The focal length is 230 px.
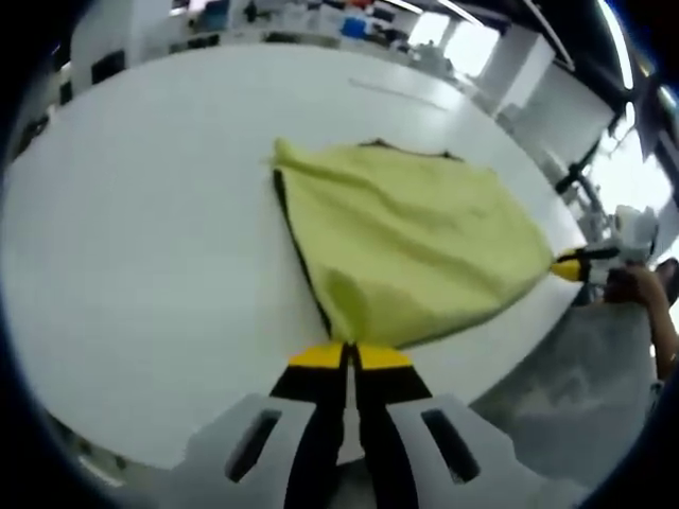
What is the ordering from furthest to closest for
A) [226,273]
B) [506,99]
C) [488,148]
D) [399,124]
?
[506,99], [488,148], [399,124], [226,273]

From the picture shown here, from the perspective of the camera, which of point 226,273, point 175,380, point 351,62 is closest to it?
point 175,380

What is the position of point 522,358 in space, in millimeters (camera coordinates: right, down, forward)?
(178, 113, 158)

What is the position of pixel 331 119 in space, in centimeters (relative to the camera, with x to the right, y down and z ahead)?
(-2.3, -18.1, 28.1)

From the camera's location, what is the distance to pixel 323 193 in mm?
186

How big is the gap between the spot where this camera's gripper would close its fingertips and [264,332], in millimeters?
48

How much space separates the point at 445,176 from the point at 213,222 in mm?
271

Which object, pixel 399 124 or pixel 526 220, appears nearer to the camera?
pixel 526 220

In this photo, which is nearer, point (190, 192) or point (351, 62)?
point (190, 192)

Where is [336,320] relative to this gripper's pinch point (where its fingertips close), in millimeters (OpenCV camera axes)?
(-4, -7, 5)

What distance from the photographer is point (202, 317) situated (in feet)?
0.378

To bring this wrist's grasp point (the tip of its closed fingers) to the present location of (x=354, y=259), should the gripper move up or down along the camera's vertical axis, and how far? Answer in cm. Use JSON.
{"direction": "up", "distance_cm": 4.3}

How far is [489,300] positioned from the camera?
6.54 inches

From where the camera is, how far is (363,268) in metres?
0.154

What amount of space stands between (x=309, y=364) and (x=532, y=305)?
0.869 ft

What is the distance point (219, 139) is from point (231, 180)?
0.080 meters

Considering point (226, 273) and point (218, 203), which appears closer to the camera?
point (226, 273)

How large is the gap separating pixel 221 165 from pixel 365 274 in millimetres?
169

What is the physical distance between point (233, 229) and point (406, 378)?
0.149 metres

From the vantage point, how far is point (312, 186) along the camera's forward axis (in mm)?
188

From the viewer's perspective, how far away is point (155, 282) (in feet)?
0.373

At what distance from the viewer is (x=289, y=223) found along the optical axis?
0.558 ft

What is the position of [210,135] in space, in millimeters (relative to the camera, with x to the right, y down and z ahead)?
(-161, -133, 205)

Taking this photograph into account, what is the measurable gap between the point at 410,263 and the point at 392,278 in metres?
0.024

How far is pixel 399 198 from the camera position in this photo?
205mm

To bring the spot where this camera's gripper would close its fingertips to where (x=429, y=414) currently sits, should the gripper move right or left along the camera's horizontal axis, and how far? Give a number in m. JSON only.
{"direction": "right", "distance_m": 0.028}

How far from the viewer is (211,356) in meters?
0.105
